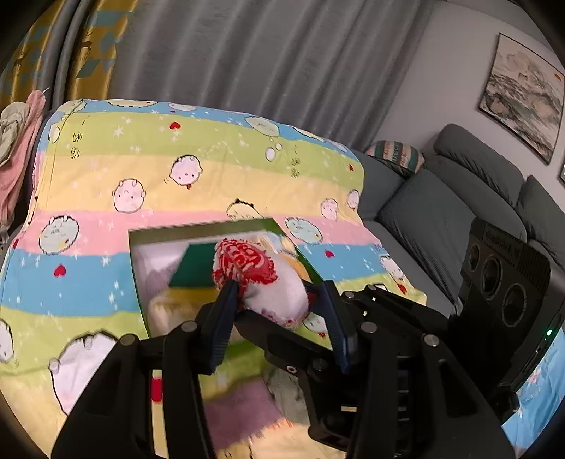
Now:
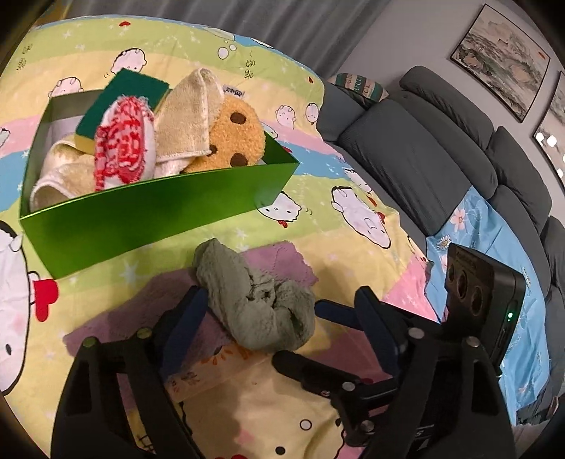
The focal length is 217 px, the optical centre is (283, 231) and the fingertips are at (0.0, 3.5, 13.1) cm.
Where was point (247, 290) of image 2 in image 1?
[296, 395]
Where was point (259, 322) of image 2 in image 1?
[300, 410]
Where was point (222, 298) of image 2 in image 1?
[283, 402]
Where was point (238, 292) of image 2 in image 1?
[291, 397]
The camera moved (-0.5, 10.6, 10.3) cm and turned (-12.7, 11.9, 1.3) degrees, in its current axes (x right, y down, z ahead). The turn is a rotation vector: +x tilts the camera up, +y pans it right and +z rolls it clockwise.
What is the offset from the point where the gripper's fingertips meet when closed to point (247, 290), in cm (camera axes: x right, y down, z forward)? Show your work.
Same point in image 1: (296, 395)
Lens distortion: too large to triangulate
Depth by eye ~ 12.7 cm
Right of the camera ~ -2.2 cm
Down from the camera ~ 3.6 cm
Offset = (right, down, depth) - fingertips = (-2.2, 3.6, 12.7) - (0.0, 3.5, 13.1) = (-2.2, 0.1, -0.4) cm
Between the fingers? maybe
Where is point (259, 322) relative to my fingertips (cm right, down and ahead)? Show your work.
Same point in image 1: (300, 410)
Lens distortion: too large to triangulate
Depth by eye ~ 12.5 cm
Right of the camera ~ -1.5 cm
Down from the camera ~ 5.6 cm
Offset = (right, down, depth) - fingertips = (-1.5, 5.6, 12.5) - (0.0, 3.5, 13.1) = (-1.5, 2.1, -0.6) cm
Between the fingers? no
